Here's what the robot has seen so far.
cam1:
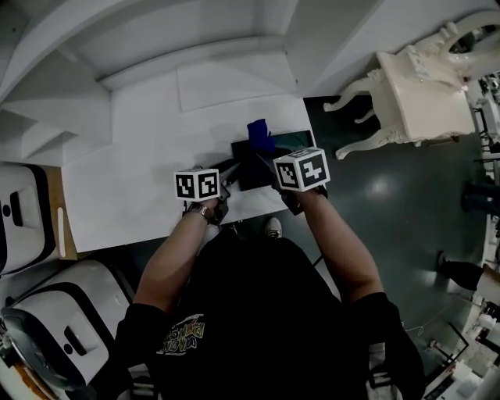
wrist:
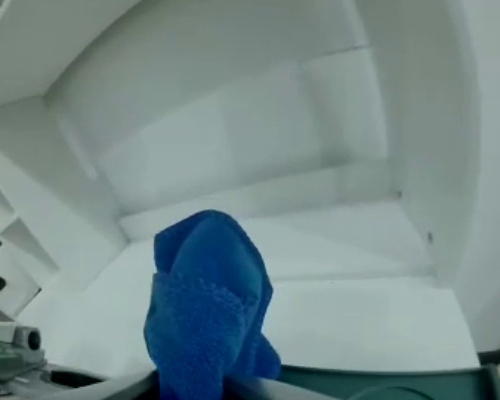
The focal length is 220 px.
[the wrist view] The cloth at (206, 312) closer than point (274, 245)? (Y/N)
Y.
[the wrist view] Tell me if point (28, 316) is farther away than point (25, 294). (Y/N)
N.
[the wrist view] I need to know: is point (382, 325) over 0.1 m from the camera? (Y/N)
Y.
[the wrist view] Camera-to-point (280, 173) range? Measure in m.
0.479
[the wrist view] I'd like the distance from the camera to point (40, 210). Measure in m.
0.387
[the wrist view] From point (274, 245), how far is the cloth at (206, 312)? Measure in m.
0.306
